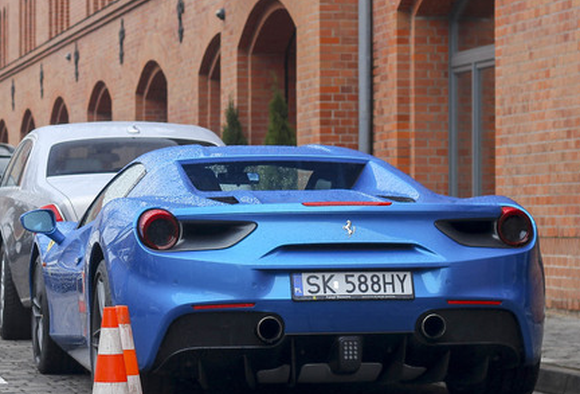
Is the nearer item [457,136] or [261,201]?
[261,201]

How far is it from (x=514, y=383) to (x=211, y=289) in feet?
5.66

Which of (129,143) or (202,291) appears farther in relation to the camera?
(129,143)

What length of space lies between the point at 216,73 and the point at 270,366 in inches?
635

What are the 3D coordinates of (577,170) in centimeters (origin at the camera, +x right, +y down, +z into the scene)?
(229, -21, 1229)

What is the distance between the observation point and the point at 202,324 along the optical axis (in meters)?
6.72

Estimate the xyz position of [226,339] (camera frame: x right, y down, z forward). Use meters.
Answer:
(-0.28, 0.62, 6.70)

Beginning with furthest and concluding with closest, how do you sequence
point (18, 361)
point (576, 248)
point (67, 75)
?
point (67, 75)
point (576, 248)
point (18, 361)

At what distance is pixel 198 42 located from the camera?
22.7 meters

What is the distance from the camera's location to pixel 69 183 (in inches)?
420

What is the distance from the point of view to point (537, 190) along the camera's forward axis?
13.0 meters

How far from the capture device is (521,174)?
13.3m

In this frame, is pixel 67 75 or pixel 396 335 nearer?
pixel 396 335

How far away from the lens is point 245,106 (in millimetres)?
20194

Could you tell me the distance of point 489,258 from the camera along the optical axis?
6954 millimetres

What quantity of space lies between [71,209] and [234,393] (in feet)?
7.83

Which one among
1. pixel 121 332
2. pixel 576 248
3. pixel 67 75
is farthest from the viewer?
pixel 67 75

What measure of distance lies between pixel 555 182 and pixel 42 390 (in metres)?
5.69

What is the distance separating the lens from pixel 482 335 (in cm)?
697

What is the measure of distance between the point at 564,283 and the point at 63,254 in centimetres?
522

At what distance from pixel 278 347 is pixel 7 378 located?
273 cm

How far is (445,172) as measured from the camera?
16248 mm

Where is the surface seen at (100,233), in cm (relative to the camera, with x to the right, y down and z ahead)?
(-92, 17, 739)
